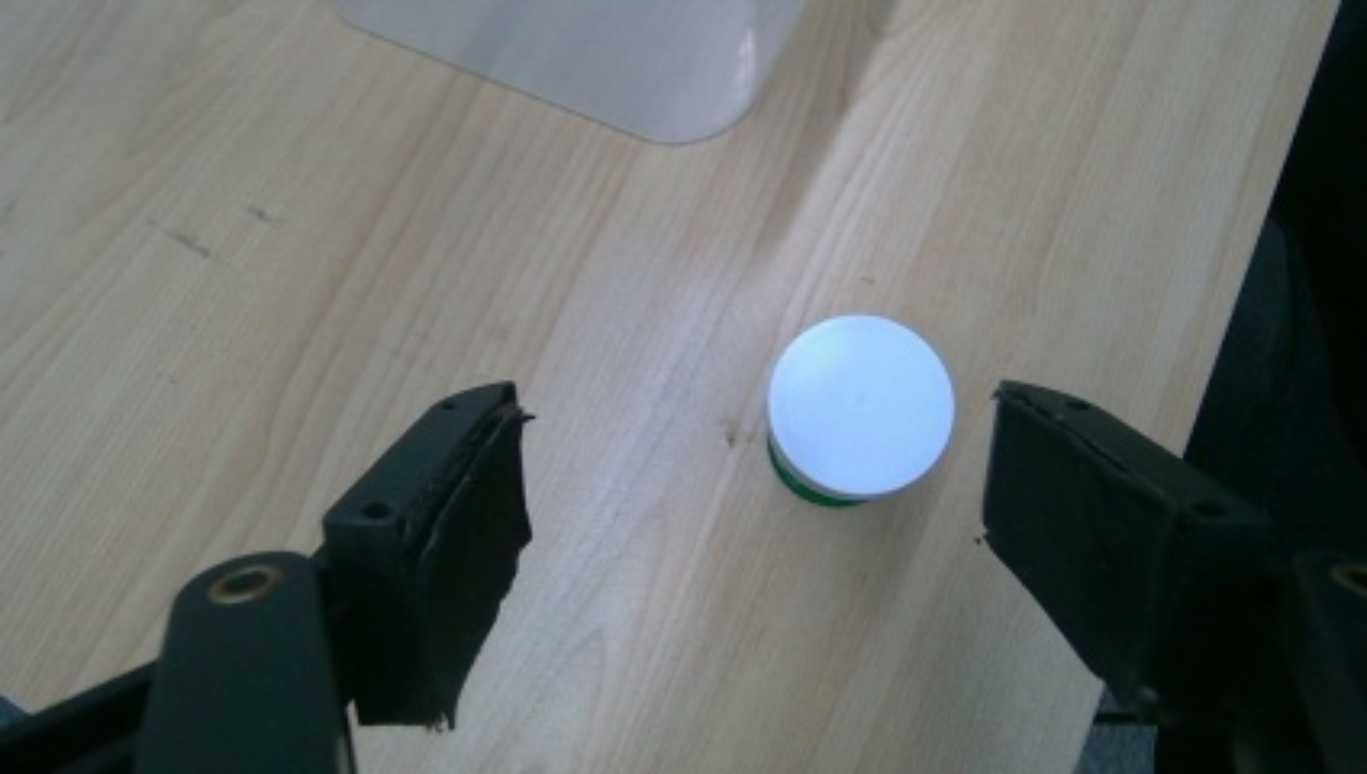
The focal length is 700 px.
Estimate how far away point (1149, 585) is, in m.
0.071
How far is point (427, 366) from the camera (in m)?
0.222
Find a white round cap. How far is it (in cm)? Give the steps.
Pixel: (862, 391)
Endpoints: (768, 407), (952, 407)
Size in pixels = 952 - 768 = 184 px
Real size ≈ 3.9 cm
Distance from the camera = focal length * real size / size in pixels = 700 * 3.9 / 184 = 14.8 cm
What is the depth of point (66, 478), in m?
0.226
